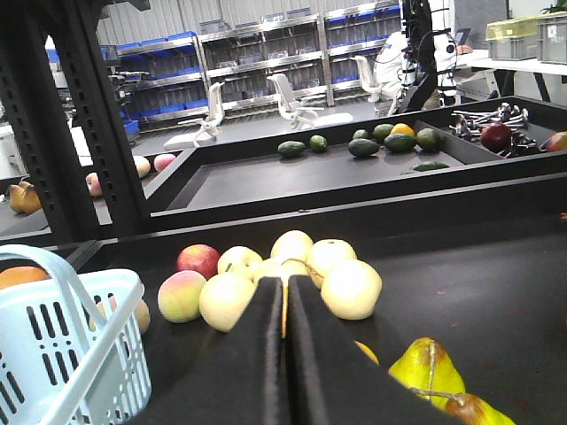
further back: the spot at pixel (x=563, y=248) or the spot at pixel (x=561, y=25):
The spot at pixel (x=561, y=25).
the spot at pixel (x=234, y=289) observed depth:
60 cm.
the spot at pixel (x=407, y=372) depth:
40 cm.
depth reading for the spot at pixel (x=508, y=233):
76 cm.
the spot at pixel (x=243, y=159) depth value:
163 cm.
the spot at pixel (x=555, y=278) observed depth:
61 cm.
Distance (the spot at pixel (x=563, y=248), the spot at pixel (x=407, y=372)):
43 cm.
